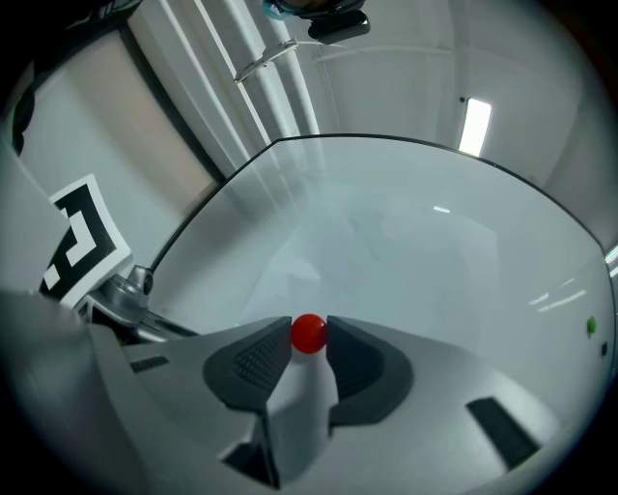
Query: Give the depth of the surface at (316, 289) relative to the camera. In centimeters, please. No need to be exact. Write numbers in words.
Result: Fourteen centimetres
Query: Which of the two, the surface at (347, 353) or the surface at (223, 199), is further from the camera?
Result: The surface at (223, 199)
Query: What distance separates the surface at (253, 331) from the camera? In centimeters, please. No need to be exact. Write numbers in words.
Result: Seven centimetres
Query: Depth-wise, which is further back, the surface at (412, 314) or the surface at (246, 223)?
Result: The surface at (246, 223)
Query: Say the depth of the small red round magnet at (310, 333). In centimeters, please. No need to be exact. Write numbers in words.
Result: Ten centimetres
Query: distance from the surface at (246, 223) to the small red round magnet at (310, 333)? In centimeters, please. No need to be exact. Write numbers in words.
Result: Nineteen centimetres
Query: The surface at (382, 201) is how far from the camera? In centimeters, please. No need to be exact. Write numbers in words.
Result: Seventeen centimetres
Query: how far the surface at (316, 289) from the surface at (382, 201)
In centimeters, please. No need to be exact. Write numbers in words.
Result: Fourteen centimetres
